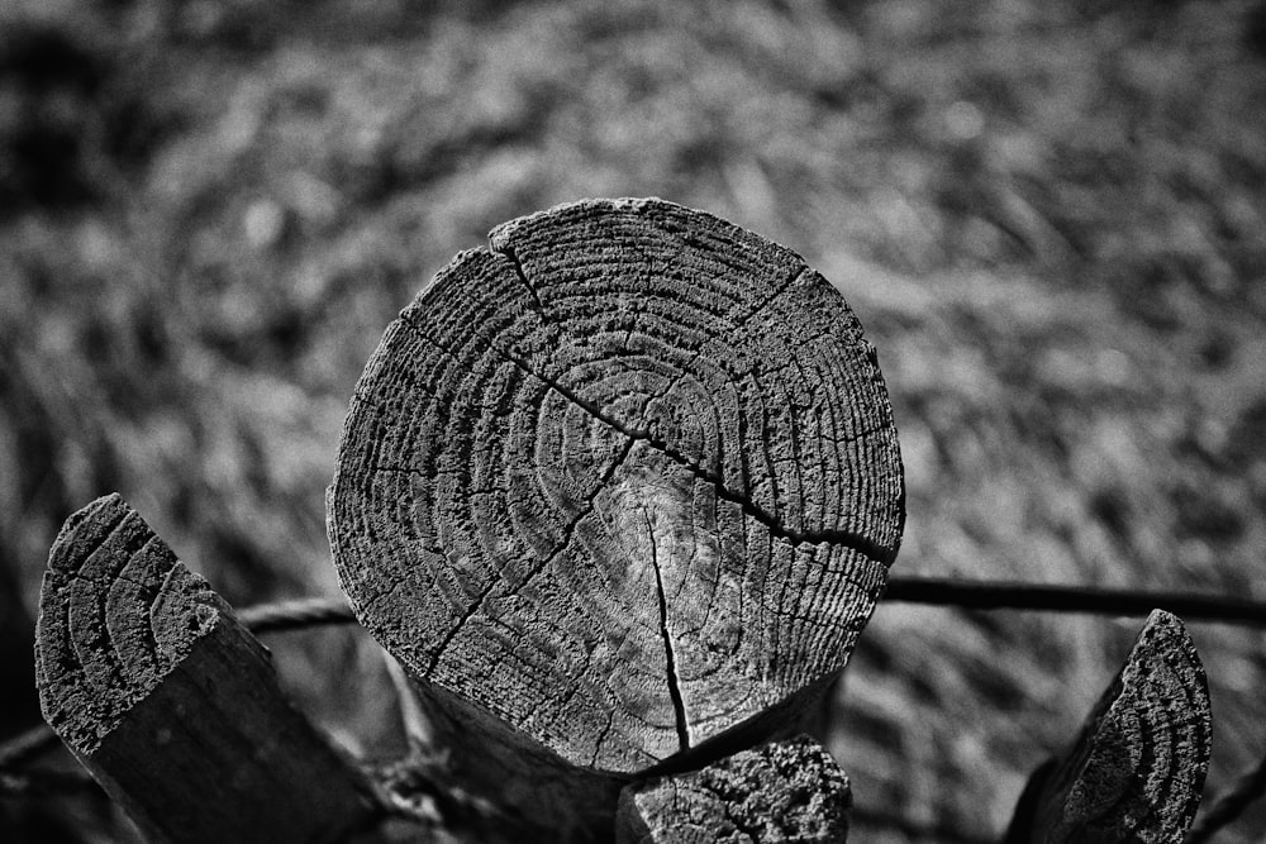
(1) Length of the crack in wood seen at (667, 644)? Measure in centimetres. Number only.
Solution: 3.8
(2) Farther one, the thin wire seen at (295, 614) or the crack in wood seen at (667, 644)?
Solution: thin wire
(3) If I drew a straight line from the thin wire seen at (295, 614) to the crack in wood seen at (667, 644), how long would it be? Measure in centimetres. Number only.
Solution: 10.4
